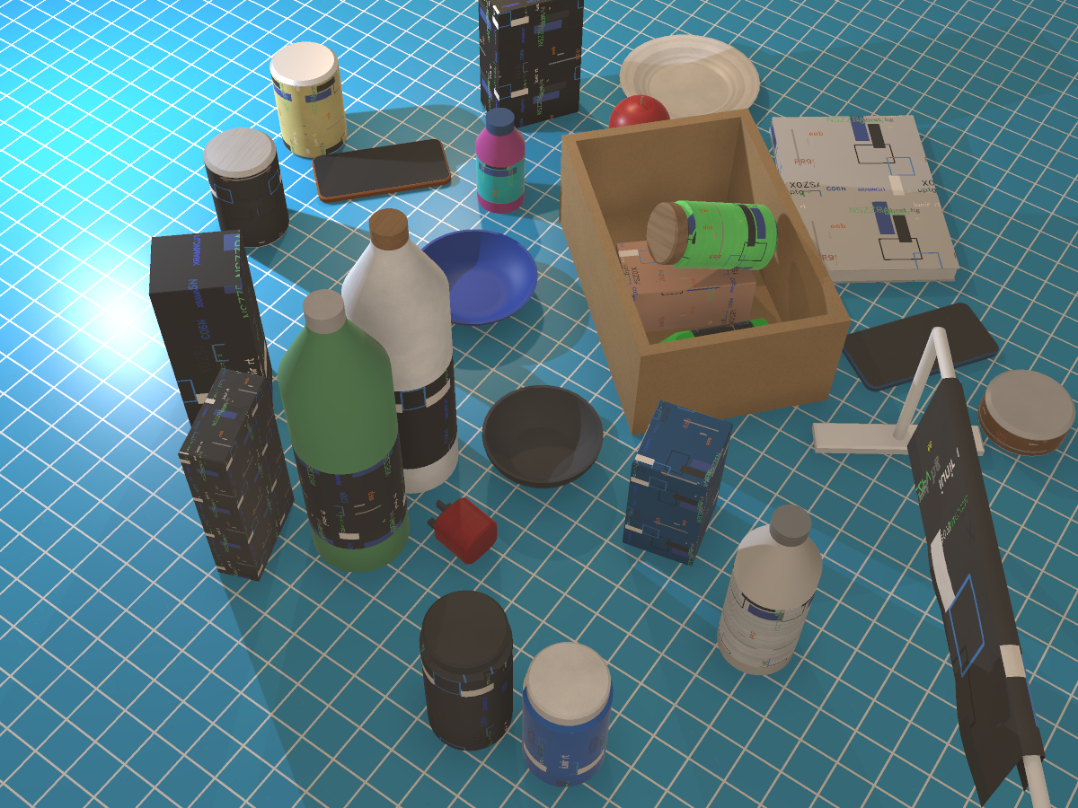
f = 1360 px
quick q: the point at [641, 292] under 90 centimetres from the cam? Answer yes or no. No.
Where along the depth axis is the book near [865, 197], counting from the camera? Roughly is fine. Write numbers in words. One hundred forty-nine centimetres.
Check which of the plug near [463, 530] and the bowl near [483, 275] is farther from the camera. The bowl.
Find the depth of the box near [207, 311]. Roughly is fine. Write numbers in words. One hundred eighteen centimetres.
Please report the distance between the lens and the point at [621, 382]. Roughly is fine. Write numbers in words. One hundred thirty-two centimetres.
